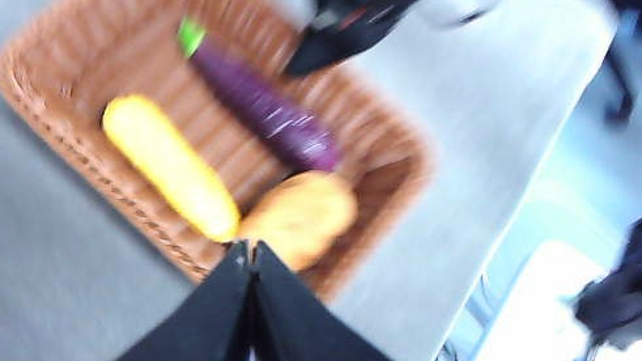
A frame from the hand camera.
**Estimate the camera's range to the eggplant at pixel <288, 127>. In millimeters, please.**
567 millimeters, roughly.

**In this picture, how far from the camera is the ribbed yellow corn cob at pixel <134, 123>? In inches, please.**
Roughly 20.9 inches.

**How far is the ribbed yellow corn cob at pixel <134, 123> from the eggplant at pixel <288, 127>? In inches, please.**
5.7 inches

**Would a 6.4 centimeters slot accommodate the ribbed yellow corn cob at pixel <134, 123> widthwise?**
yep

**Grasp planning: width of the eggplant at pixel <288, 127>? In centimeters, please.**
It's about 4.2 centimeters across.

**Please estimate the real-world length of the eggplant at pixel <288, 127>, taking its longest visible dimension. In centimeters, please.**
21.9 centimeters, roughly.

